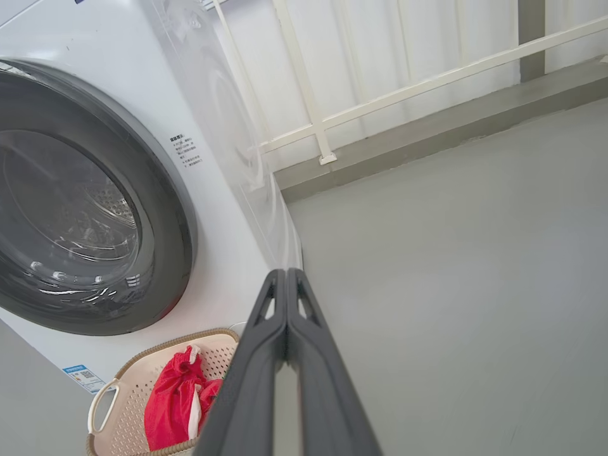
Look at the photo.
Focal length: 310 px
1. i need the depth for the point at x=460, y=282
731 mm
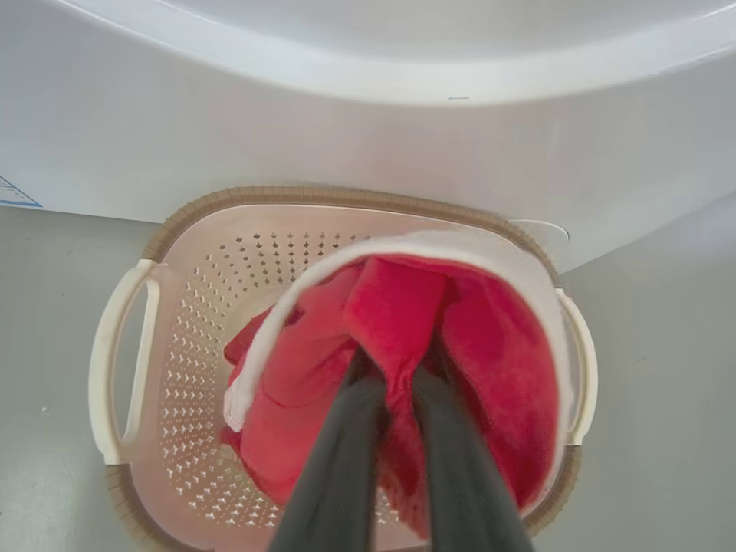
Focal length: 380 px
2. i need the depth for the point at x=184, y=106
216 mm
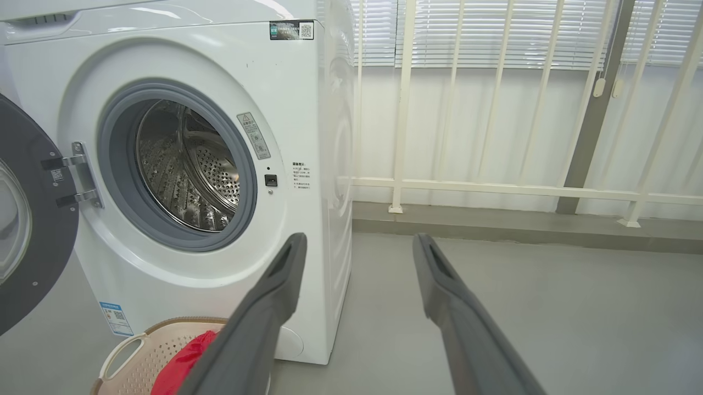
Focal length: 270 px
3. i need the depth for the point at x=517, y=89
1291 mm
